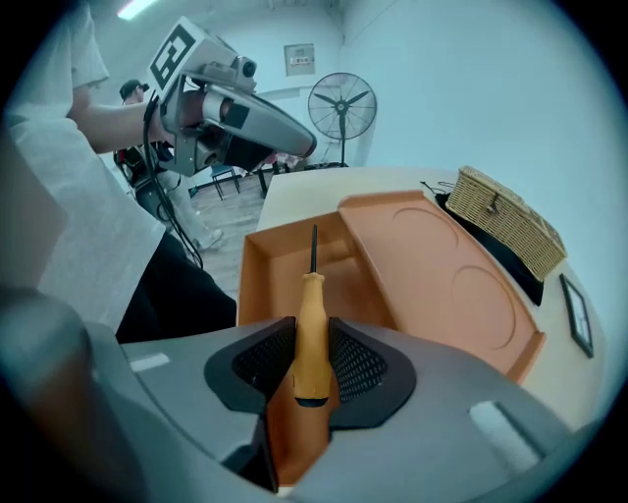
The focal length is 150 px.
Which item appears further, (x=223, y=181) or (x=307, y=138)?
(x=223, y=181)

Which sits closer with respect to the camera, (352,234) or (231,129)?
(231,129)

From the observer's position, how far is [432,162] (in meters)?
0.774

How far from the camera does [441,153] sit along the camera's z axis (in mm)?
674

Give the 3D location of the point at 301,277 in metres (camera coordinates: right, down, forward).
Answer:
(-0.018, 0.042, 0.194)

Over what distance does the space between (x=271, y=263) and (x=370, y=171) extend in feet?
1.517

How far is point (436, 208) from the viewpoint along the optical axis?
17.1cm

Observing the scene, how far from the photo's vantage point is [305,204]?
1.092 feet

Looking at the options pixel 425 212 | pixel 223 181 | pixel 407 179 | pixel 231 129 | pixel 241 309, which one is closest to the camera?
pixel 231 129

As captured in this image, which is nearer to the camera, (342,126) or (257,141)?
(257,141)

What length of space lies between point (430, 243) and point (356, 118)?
1937mm

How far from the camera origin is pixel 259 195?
200.3 cm

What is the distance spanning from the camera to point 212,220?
166.1 cm

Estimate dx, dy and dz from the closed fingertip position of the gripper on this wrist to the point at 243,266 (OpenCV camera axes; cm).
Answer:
(-7.2, -3.1, 4.6)

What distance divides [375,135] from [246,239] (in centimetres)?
189.3

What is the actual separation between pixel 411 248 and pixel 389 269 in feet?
0.126

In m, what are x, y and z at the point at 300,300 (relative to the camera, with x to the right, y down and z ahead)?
(-0.018, 0.066, 0.174)

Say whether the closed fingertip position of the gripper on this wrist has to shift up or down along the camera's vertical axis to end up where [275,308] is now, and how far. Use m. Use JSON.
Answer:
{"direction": "down", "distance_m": 0.023}

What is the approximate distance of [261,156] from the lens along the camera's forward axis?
0.148 metres

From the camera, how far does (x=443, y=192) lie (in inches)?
13.91

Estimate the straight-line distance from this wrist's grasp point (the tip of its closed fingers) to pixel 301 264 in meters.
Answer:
0.105

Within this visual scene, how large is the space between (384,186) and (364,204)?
265mm

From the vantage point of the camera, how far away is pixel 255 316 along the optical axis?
139 millimetres

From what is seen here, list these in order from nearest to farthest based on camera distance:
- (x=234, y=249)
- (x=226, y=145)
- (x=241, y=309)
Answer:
1. (x=241, y=309)
2. (x=226, y=145)
3. (x=234, y=249)

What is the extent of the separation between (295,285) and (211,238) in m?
1.523

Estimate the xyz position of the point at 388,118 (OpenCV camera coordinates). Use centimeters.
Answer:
(69.4, -122.6, 106.9)

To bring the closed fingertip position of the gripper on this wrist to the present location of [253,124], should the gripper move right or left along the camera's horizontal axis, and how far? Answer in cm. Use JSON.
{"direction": "left", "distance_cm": 4.0}
